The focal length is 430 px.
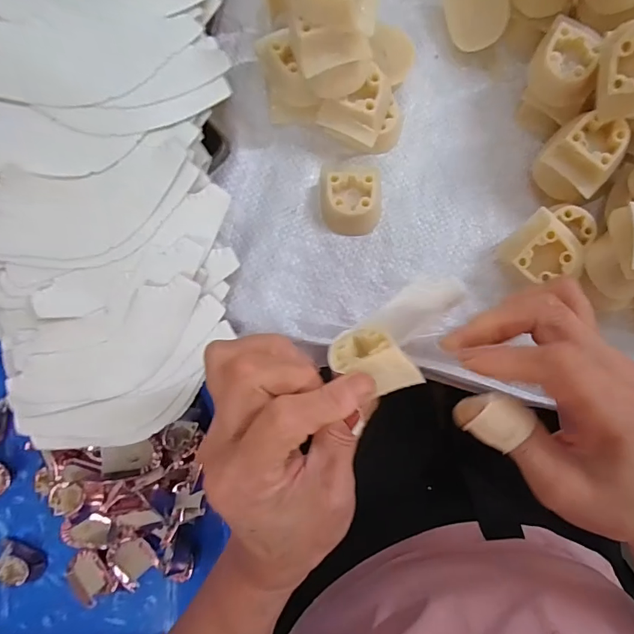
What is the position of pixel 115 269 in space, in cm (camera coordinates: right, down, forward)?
(-10.6, -2.5, 26.3)

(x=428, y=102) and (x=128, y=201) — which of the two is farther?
(x=428, y=102)

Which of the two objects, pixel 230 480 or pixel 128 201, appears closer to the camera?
pixel 230 480

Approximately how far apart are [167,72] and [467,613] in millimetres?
351

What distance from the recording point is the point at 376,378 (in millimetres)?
182

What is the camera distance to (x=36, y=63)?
26.3 centimetres

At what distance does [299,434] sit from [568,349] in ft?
0.35

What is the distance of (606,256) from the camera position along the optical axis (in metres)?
0.22

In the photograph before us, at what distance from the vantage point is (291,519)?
18.2 centimetres

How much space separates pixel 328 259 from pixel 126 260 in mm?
113

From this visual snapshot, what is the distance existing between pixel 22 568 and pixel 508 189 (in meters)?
0.64

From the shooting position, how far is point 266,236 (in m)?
0.28

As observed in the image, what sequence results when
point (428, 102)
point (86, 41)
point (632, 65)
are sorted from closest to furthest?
point (632, 65) < point (86, 41) < point (428, 102)

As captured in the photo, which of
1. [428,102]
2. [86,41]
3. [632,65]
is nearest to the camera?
[632,65]

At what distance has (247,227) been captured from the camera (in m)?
0.29

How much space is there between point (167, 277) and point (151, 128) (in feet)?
0.27

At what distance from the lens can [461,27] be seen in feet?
0.92

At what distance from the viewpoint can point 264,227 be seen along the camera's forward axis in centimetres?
28.6

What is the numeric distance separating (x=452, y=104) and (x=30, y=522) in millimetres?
621

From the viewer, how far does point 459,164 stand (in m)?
0.28

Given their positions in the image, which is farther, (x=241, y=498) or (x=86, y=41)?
(x=86, y=41)

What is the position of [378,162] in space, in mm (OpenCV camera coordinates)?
(45, -103, 292)

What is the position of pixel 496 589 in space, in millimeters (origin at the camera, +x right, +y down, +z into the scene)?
(111, 167, 241)
